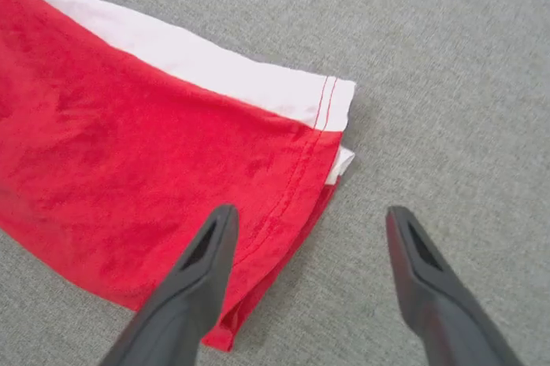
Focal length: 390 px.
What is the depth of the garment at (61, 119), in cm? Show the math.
Physical span ~ 14.9 cm
Opposite edges: (15, 238), (107, 3)
Span in the image = sqrt((107 - 15)**2 + (238 - 3)**2) = 252 px
Depth = focal length * physical span / span in the image = 390 * 14.9 / 252 = 23.1 cm
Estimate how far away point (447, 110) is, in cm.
23.8
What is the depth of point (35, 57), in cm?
22.9
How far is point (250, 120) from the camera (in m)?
0.221
